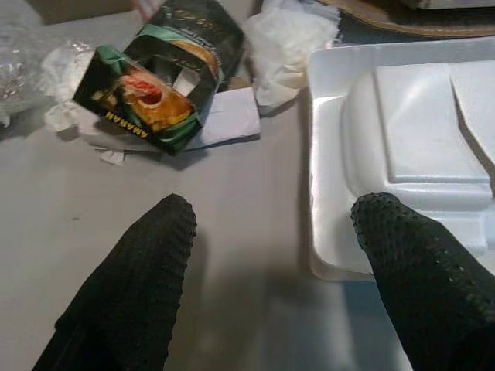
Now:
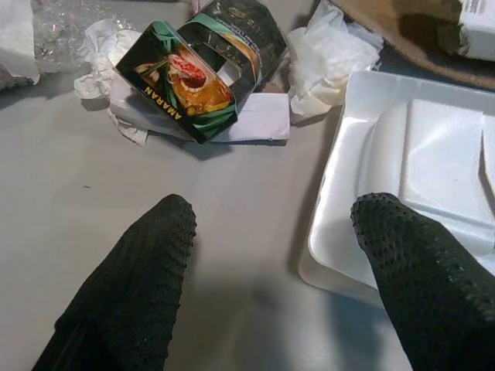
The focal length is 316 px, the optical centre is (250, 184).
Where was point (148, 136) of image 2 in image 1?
[125, 156]
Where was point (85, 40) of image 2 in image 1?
[43, 74]
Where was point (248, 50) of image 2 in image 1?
[203, 52]
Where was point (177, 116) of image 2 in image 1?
[144, 134]
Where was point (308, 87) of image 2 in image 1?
[271, 76]
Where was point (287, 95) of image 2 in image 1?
[251, 88]
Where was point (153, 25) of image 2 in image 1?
[98, 50]
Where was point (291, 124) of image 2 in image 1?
[261, 117]
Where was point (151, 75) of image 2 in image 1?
[108, 100]
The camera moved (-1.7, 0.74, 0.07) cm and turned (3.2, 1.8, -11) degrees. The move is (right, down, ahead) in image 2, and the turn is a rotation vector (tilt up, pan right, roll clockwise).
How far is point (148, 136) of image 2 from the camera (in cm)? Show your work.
In image 1: (125, 156)
Lens distortion: small
Corrected for the turn = (125, 156) rotated by (-3.2, -1.8, 11) degrees = (120, 149)
Parallax in x = 120 − 148 = -28 px
Pixels from centre = 120 − 250 = -130 px
Depth = (focal length × move right − pixels from centre × move ahead) ÷ parallax = (316 × (-1.7) − (-130) × 0.07) ÷ (-28) = (-537.2 − (-9.1)) ÷ (-28) = -528.1 ÷ (-28) = 18.9 cm
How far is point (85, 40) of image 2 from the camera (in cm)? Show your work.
In image 1: (43, 74)
Lens distortion: small
Corrected for the turn = (43, 74) rotated by (-3.2, -1.8, 11) degrees = (56, 53)
Parallax in x = 56 − 85 = -29 px
Pixels from centre = 56 − 250 = -194 px
Depth = (focal length × move right − pixels from centre × move ahead) ÷ parallax = (316 × (-1.7) − (-194) × 0.07) ÷ (-29) = (-537.2 − (-13.58)) ÷ (-29) = -523.62 ÷ (-29) = 18.1 cm
